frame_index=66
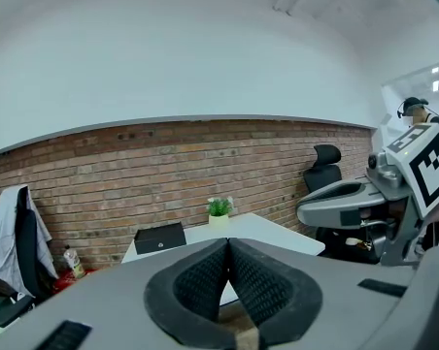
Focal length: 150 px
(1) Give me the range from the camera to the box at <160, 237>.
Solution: around 25.9 inches
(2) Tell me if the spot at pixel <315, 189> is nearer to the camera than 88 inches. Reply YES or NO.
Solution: YES
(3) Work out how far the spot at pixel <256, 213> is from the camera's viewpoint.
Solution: around 42.6 inches
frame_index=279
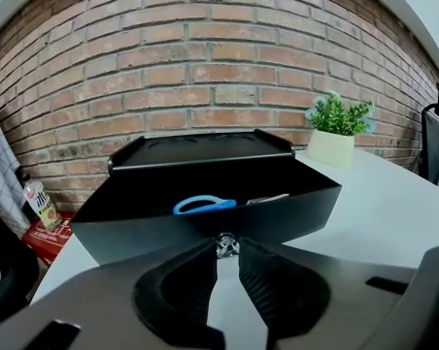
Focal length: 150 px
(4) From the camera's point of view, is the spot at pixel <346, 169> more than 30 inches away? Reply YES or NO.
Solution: NO
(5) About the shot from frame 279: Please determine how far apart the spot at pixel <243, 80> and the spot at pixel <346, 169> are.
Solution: around 14.2 inches
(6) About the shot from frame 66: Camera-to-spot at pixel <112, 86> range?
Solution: around 26.0 inches
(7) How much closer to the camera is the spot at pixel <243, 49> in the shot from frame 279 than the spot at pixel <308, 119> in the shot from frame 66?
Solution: 30.7 inches
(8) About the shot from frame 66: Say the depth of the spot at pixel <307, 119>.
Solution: around 42.7 inches
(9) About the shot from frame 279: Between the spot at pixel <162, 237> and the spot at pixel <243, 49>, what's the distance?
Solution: around 17.6 inches
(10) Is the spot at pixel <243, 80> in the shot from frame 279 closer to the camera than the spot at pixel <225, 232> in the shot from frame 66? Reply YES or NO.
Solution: YES
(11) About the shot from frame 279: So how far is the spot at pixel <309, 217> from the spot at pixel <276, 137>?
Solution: around 5.5 inches
